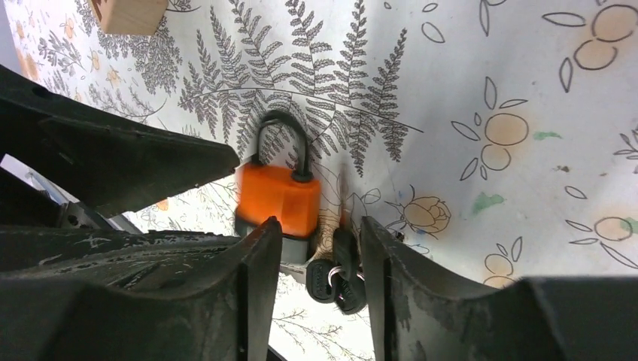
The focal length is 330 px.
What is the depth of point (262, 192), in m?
0.153
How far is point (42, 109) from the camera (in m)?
0.120
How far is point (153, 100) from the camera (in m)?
0.232
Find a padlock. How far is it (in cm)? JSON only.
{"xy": [280, 191], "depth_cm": 15.0}
